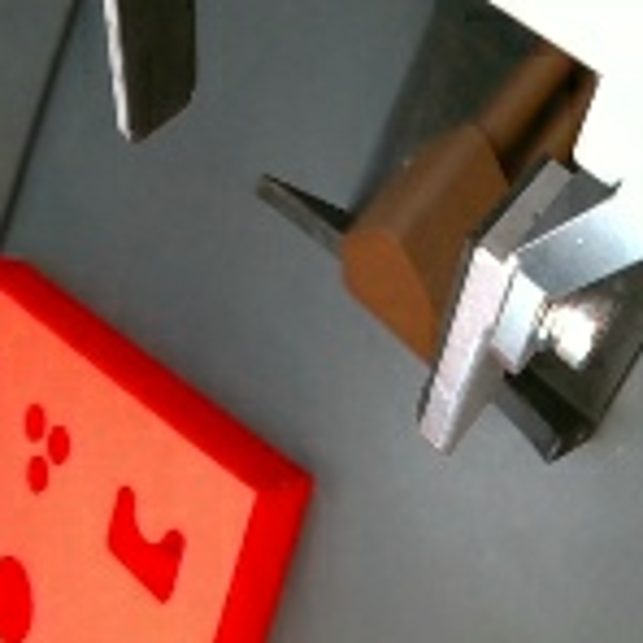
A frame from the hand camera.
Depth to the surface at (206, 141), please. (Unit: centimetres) 35.1cm.
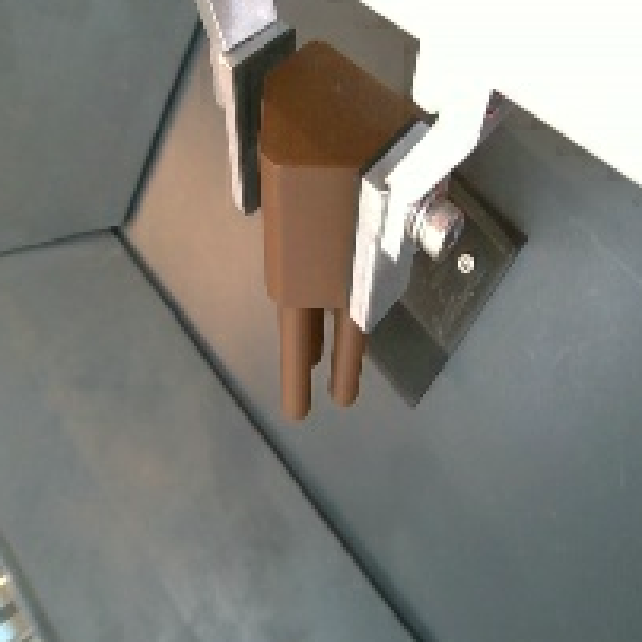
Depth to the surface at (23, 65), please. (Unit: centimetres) 39.7cm.
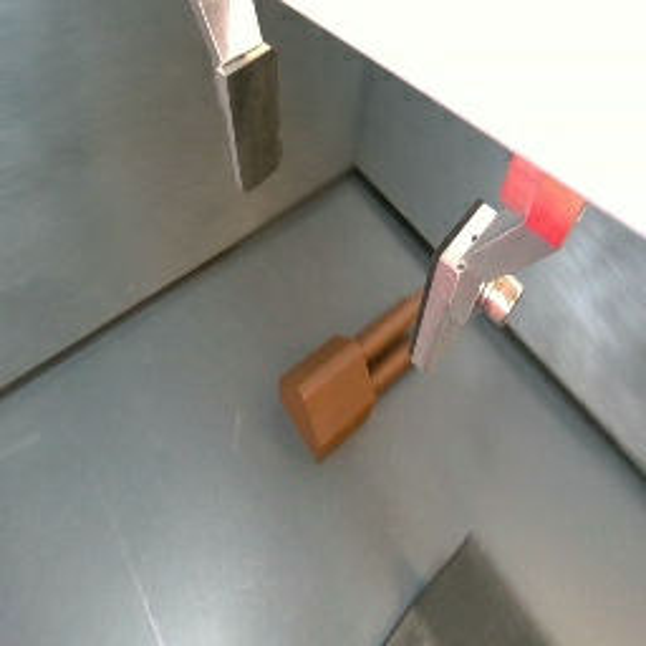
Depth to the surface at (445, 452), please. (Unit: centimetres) 23.6cm.
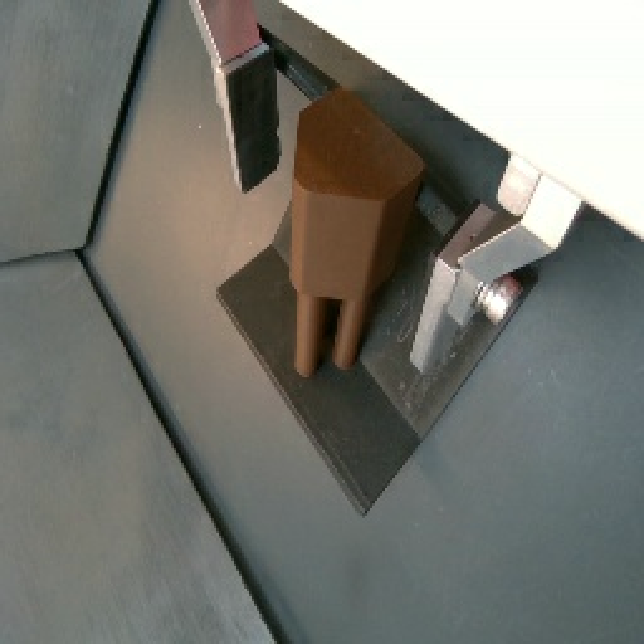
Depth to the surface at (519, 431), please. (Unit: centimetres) 17.5cm.
